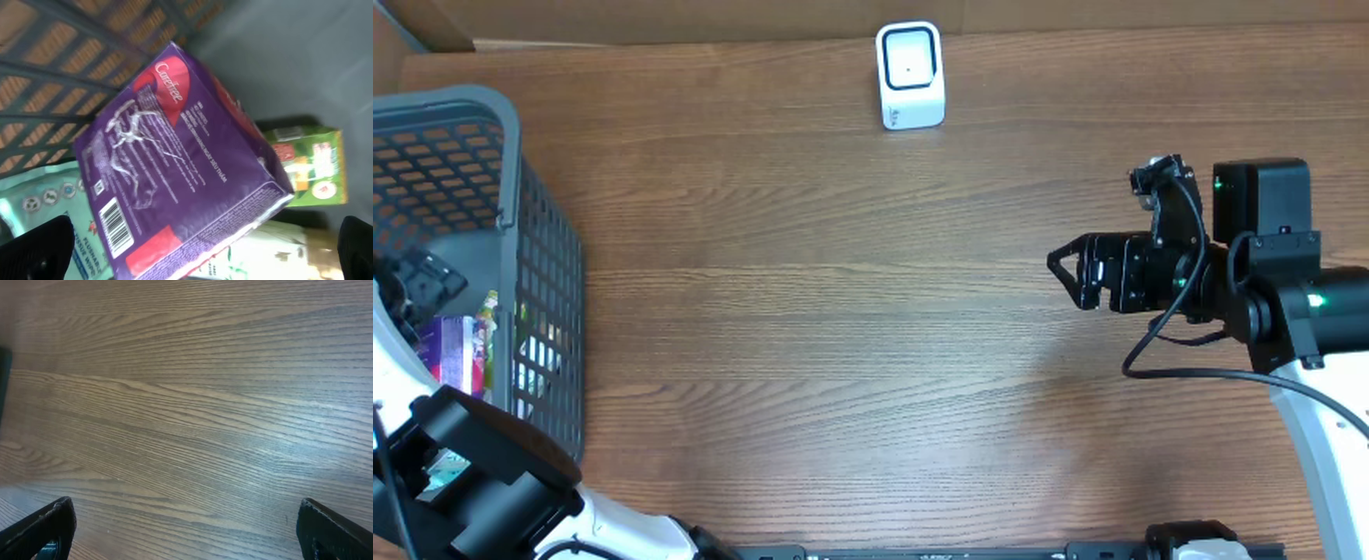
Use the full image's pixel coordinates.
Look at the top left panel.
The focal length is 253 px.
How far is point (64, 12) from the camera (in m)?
0.108
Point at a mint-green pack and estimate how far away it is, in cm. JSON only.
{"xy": [30, 198], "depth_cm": 19.6}
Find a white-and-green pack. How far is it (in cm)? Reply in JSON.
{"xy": [286, 245], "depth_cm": 19.0}
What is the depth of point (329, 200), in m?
0.177
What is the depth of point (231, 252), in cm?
19.7
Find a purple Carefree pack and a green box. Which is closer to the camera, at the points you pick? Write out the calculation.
Purple Carefree pack: at (177, 147), depth ≈ 14.5 cm
Green box: at (317, 167), depth ≈ 17.3 cm
Comparison: 14.5 < 17.3
Answer: purple Carefree pack
